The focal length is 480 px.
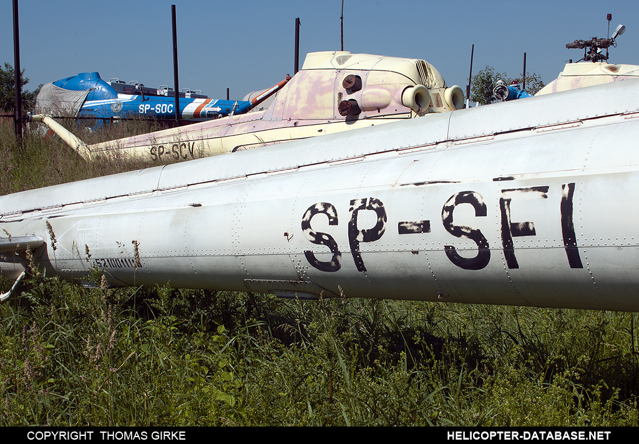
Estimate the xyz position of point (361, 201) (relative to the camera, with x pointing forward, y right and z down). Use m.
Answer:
(3.50, 0.31, -0.15)

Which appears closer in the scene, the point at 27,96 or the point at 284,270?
the point at 284,270

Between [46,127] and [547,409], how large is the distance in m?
12.5

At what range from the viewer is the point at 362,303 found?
544cm

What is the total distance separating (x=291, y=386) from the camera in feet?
10.2

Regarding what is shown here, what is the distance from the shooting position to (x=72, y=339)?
3.93m

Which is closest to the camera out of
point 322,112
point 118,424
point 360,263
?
point 118,424

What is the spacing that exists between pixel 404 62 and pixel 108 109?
15764 millimetres

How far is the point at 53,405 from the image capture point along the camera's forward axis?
323 cm

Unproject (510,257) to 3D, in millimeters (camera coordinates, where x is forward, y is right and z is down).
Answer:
(2979, 1196, 222)

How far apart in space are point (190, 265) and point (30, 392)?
5.36 feet

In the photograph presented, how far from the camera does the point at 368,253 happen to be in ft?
11.2

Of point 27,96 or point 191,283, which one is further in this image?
point 27,96

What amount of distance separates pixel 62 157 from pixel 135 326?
6597 mm

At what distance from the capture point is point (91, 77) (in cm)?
2189

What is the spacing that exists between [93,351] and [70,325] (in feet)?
3.44

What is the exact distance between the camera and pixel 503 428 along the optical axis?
271 centimetres

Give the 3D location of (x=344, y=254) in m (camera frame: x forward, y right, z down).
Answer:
(3.52, 0.19, 0.24)

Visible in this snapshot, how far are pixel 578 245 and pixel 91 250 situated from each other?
4293mm

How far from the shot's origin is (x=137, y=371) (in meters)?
3.12

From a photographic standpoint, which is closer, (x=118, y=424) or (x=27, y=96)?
(x=118, y=424)

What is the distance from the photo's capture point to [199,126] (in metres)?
9.77

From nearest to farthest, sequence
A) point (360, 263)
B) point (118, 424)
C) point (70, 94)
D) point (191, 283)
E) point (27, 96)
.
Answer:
1. point (118, 424)
2. point (360, 263)
3. point (191, 283)
4. point (70, 94)
5. point (27, 96)
